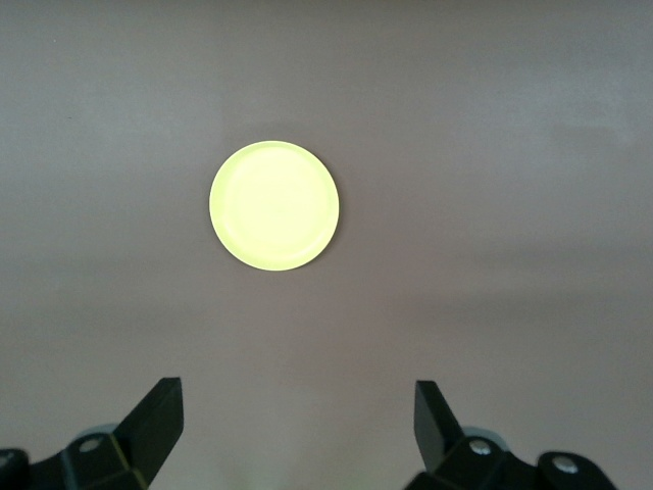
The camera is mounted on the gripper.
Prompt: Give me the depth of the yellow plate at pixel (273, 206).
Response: Roughly 577 mm

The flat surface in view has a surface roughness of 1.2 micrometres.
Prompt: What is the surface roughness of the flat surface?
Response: The flat surface has a roughness of 1.2 micrometres.

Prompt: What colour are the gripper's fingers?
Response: Black

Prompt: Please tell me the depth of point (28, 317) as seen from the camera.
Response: Roughly 625 mm

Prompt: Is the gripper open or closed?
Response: Open

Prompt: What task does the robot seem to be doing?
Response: Reaching for a round object

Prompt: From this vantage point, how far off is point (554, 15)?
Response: Roughly 523 mm

